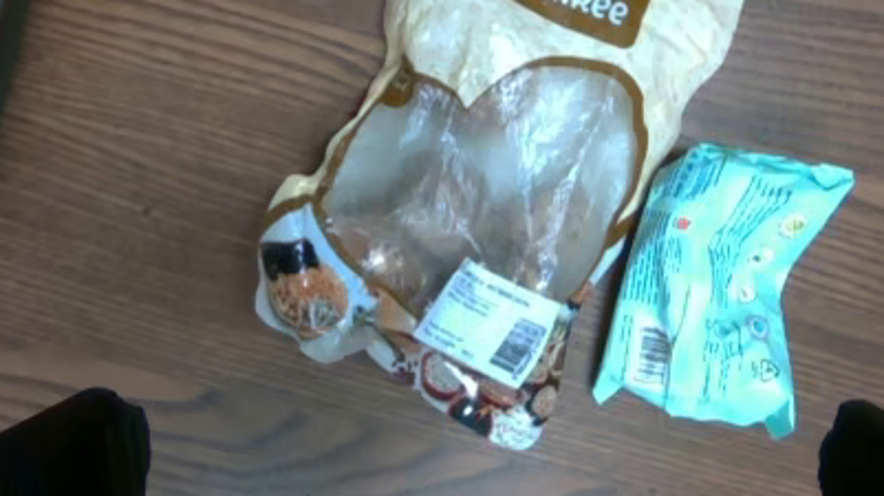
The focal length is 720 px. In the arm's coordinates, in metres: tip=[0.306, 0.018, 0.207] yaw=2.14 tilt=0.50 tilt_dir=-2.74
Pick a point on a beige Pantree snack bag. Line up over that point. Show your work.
Beige Pantree snack bag: at (439, 243)
Spot straight below the gripper: (430, 283)
Error right in the image ≈ 0.003 m
Error up in the image ≈ 0.014 m
Image right, in the arm's axes = (cos(yaw), sin(yaw)) = (cos(2.14), sin(2.14)) = (-0.539, 0.842)
Image up, in the arm's axes = (-sin(yaw), cos(yaw)) = (-0.842, -0.539)
Move = error right × image right + error up × image up = 0.003 × (-0.539, 0.842) + 0.014 × (-0.842, -0.539) = (-0.013, -0.005) m
New position = tip + move = (0.306, 0.018) + (-0.013, -0.005) = (0.293, 0.013) m
Length of the move = √((-0.013)² + (-0.005)²) = 0.014 m
Lined up already (within 0.02 m)? 0.014 < 0.02, so yes
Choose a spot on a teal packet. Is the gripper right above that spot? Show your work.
Teal packet: at (744, 206)
Spot straight below the gripper: (430, 283)
Error right in the image ≈ 0.124 m
Error up in the image ≈ 0.031 m
Image right, in the arm's axes = (cos(yaw), sin(yaw)) = (cos(2.14), sin(2.14)) = (-0.539, 0.842)
Image up, in the arm's axes = (-sin(yaw), cos(yaw)) = (-0.842, -0.539)
Move = error right × image right + error up × image up = 0.124 × (-0.539, 0.842) + 0.031 × (-0.842, -0.539) = (-0.093, 0.088) m
New position = tip + move = (0.306, 0.018) + (-0.093, 0.088) = (0.213, 0.106) m
Length of the move = √((-0.093)² + 0.088²) = 0.128 m
Lined up (within 0.02 m)? 0.128 ≥ 0.02, so no
